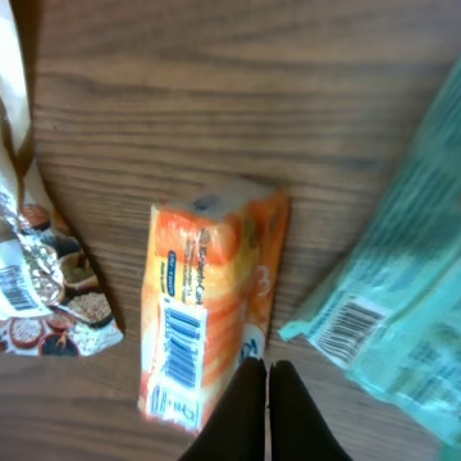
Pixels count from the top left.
Longest side of the orange packet — how long?
A) 37 mm B) 357 mm C) 169 mm D) 79 mm
D) 79 mm
how far away is the orange packet from the camera in this shot
A) 34 mm B) 62 mm C) 112 mm
C) 112 mm
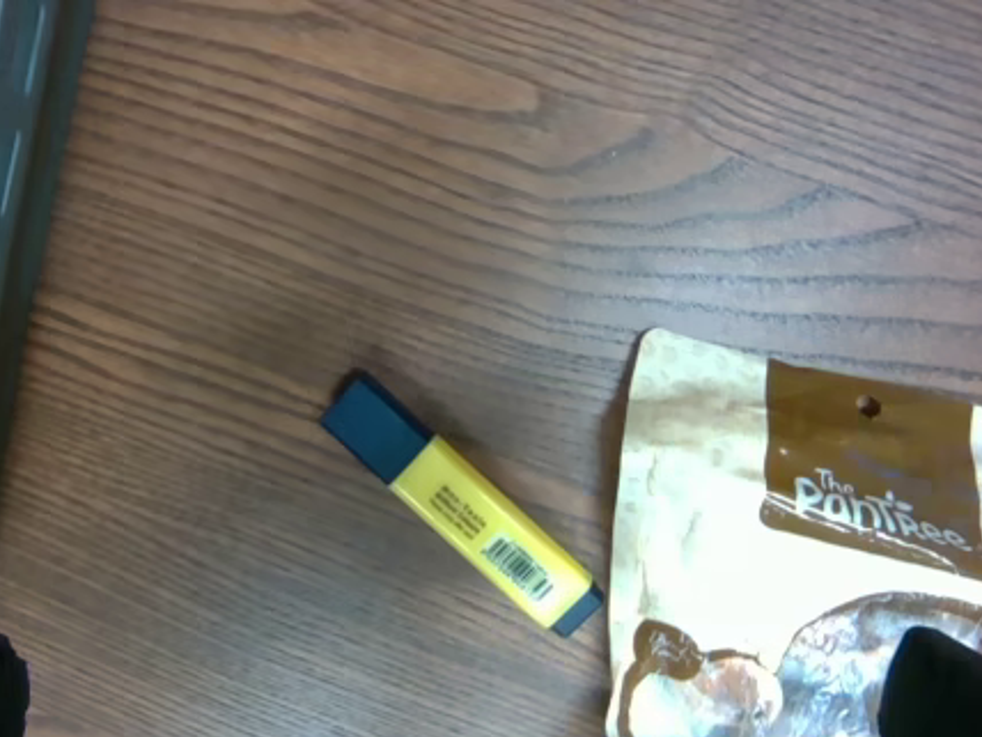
Longest side of the yellow highlighter — how long?
A) 115 mm B) 177 mm
A) 115 mm
how far away is the crinkled tan pouch from the camera in this shot
A) 225 mm B) 483 mm
A) 225 mm
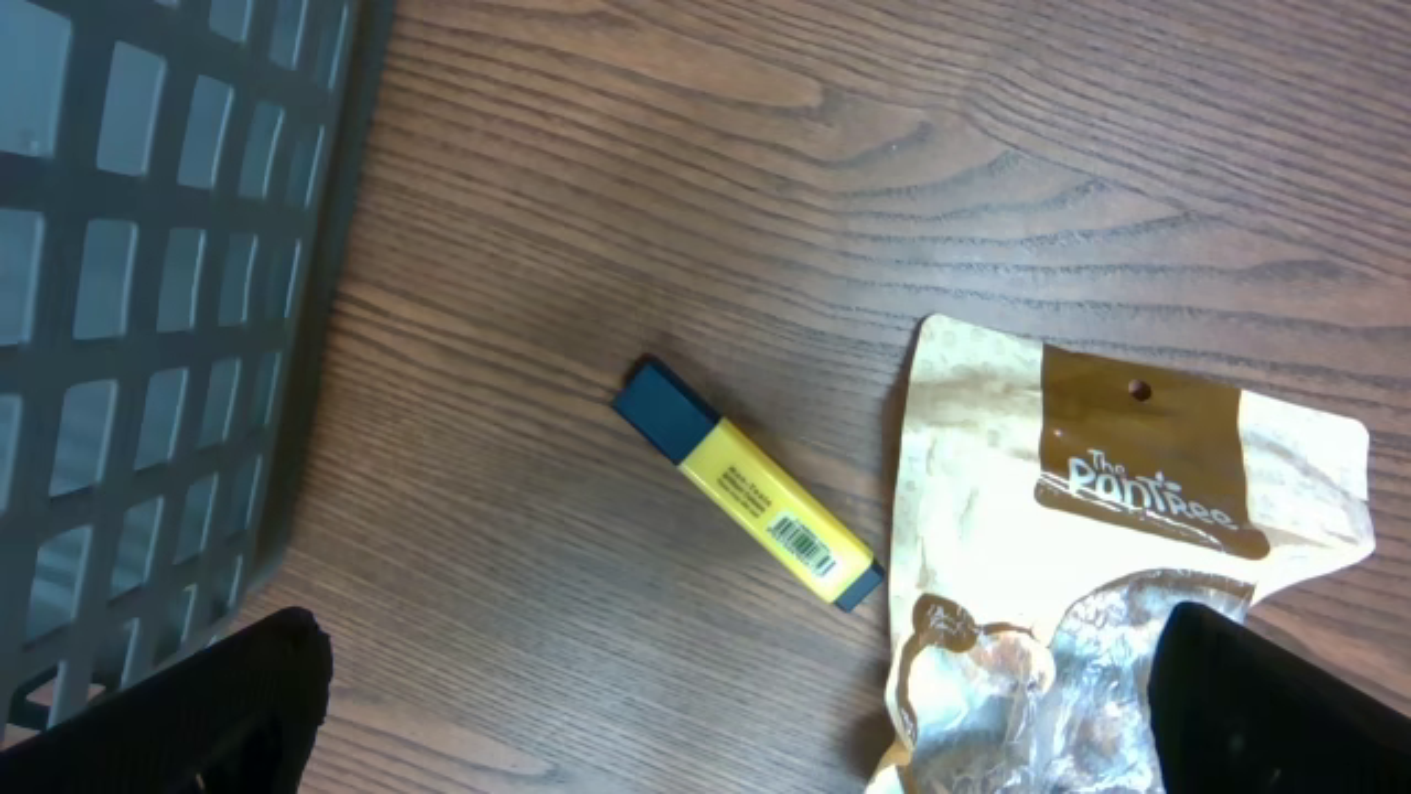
how far away is the grey plastic lattice basket from the camera in this shot
A) 17 mm B) 76 mm C) 160 mm D) 36 mm
C) 160 mm
